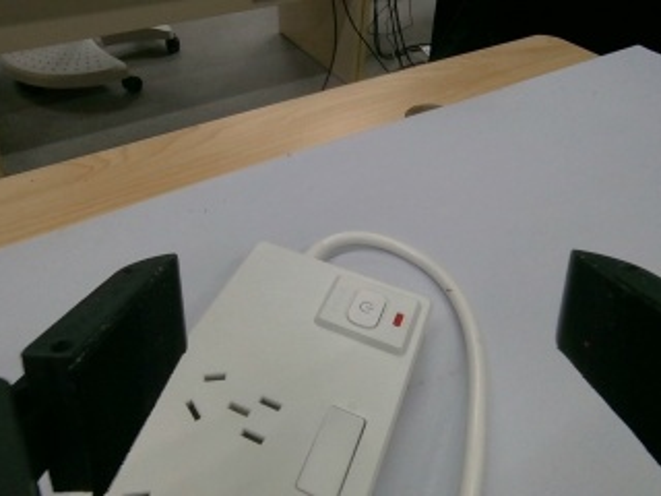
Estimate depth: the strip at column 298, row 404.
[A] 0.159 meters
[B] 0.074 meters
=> A
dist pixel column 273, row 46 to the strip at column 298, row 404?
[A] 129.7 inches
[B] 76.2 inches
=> B
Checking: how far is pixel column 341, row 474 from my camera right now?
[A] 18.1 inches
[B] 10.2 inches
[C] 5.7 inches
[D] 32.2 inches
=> C
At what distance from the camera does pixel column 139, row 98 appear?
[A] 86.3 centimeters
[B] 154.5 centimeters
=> B
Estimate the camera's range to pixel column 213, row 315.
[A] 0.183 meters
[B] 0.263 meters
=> A
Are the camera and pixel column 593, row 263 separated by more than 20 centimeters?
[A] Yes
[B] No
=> B
